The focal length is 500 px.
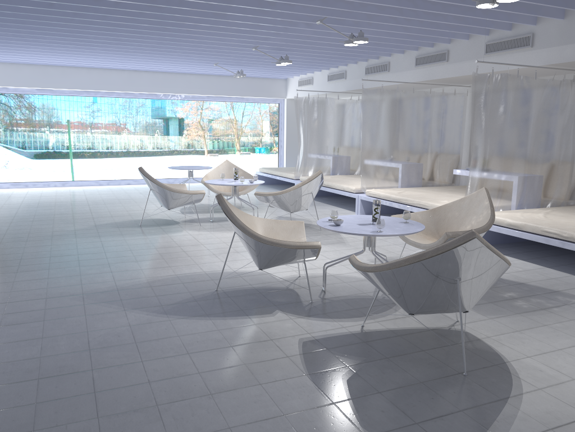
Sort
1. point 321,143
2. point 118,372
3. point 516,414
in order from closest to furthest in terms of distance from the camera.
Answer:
1. point 516,414
2. point 118,372
3. point 321,143

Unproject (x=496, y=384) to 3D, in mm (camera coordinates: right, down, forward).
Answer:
(1041, 839, 2485)

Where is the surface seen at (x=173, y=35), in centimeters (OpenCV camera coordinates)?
(-155, -245, 676)

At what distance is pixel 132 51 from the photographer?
26.9 ft

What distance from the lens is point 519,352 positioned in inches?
112

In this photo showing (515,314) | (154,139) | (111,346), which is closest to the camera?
(111,346)

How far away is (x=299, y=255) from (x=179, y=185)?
12.8 ft

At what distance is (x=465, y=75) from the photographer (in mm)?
6750

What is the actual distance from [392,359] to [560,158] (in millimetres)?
4421

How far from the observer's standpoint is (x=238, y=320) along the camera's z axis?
3267mm

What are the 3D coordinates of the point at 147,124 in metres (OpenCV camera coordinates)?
(-3.53, -2.31, 12.58)

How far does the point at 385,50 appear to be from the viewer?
25.4 ft

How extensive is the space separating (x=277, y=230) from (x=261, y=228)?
0.14 meters

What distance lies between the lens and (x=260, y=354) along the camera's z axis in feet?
9.12

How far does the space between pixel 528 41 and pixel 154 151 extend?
9343mm

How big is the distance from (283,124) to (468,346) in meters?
9.94

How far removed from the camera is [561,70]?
6025mm

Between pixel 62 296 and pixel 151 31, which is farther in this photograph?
pixel 151 31

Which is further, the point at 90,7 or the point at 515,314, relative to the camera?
the point at 90,7

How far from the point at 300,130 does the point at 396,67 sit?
2128 mm

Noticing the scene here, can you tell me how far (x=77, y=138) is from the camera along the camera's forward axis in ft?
39.3

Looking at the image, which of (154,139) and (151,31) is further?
(154,139)

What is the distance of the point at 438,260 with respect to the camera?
2546 millimetres
